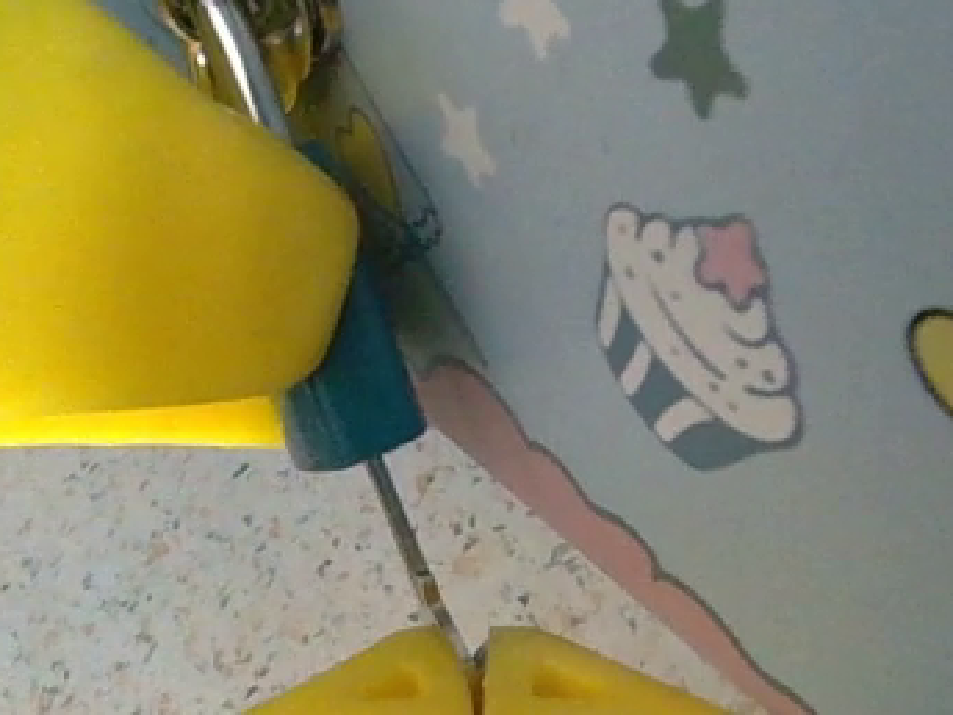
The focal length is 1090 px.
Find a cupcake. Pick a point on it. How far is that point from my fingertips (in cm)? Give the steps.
Where the fingertips would meet: pixel (482, 685), depth ≈ 9.3 cm
Cupcake: pixel (688, 333), depth ≈ 6.7 cm
Ahead = object depth - fingertip depth = 6.7 - 9.3 = -2.6 cm
Right of the fingertips ≈ 1.2 cm
Down from the fingertips ≈ -3.1 cm
Total distance = sqrt(ahead^2 + right^2 + down^2) = sqrt((-2.6)^2 + 1.2^2 + (-3.1)^2) = 4.2 cm
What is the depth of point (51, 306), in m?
0.066
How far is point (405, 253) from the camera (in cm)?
9.5
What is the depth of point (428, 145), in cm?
8.4
